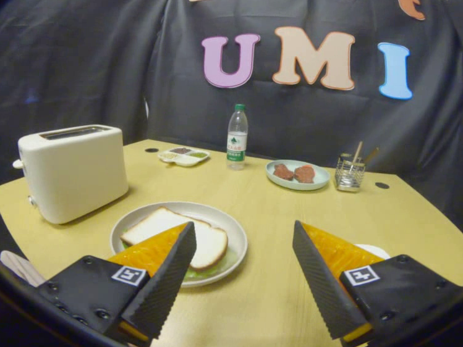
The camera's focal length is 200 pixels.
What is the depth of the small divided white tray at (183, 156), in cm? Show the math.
Actual size ≈ 19.0 cm
Edges: (157, 157), (209, 157)
Size in the image = 209 − 157 = 52 px
Distance = focal length × actual size ÷ size in the image = 200 × 19.0 ÷ 52 = 73.1 cm
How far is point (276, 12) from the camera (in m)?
0.819
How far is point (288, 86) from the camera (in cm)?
89.5
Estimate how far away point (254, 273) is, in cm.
24.4
